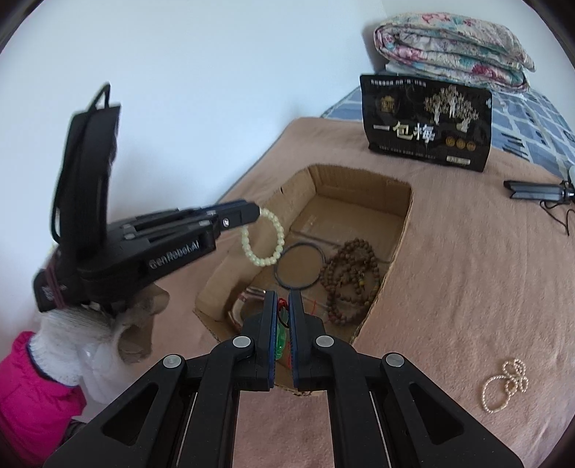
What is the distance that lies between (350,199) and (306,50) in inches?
19.84

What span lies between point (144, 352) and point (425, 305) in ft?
0.887

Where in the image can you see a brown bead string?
[353,278]

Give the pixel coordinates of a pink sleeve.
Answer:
(41,381)

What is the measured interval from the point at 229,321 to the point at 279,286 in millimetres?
77

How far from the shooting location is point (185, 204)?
16.12 inches

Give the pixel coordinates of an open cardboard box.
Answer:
(401, 230)

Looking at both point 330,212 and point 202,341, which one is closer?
point 202,341

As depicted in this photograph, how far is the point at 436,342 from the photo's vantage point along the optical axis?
0.174 m

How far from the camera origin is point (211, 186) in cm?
44.1

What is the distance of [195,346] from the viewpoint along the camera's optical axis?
0.264 metres

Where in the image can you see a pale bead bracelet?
(263,239)

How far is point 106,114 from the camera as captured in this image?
0.071m

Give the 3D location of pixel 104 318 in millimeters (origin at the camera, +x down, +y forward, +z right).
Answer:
(56, 107, -123)

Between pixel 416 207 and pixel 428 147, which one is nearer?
pixel 416 207

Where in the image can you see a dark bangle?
(300,267)

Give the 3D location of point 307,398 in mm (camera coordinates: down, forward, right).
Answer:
(168, 187, 22)

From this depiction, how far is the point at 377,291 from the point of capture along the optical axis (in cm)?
22.8

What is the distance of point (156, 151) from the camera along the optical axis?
1.082ft

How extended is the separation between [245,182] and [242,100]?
0.603ft

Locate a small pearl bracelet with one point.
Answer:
(505, 384)

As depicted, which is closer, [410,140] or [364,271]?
[364,271]

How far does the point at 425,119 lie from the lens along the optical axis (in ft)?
0.930
